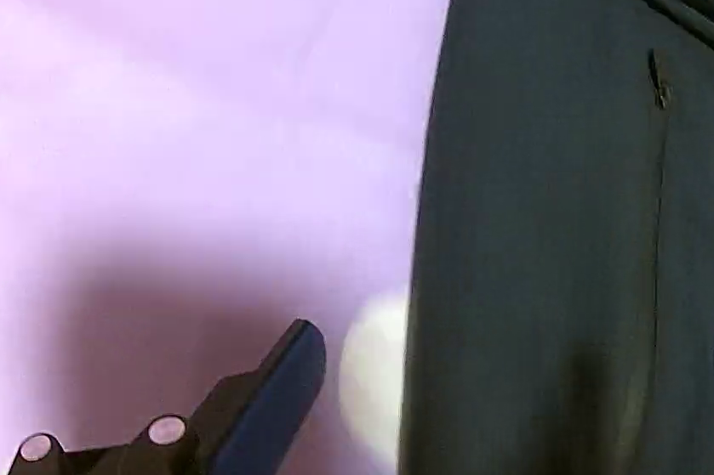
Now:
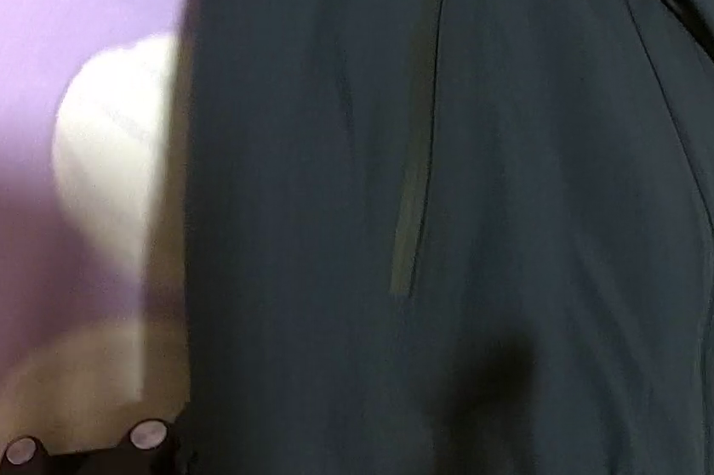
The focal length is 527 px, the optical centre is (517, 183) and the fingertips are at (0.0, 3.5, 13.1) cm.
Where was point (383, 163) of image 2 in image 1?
[614, 374]
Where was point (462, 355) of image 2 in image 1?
out of view
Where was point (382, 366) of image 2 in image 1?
out of view
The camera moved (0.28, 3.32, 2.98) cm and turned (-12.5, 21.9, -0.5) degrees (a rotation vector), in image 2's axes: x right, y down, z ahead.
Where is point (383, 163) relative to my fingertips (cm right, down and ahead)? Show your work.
In image 1: (614, 374)
Lens distortion: too large to triangulate
Depth ~ 14.6 cm
Right of the camera = (x - centre x) * depth / focal length = (383 - 517) * 14.6 / 527 = -3.7 cm
Down from the camera = (y - centre y) * depth / focal length = (163 - 183) * 14.6 / 527 = -0.6 cm
From the fingertips = (right, down, depth) - fingertips = (-3.7, -0.6, 14.6) - (0.0, 3.5, 13.1) = (-3.7, -4.1, 1.5) cm
Would the fingertips close on that exact spot? no
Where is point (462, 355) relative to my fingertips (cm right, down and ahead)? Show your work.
In image 1: out of view, so can't triangulate
Depth ~ 15.0 cm
Right of the camera ~ -1.6 cm
Down from the camera ~ 5.1 cm
From the fingertips = (right, down, depth) - fingertips = (-1.6, 5.1, 15.0) - (0.0, 3.5, 13.1) = (-1.6, 1.6, 1.9) cm
Would the fingertips close on that exact spot? no
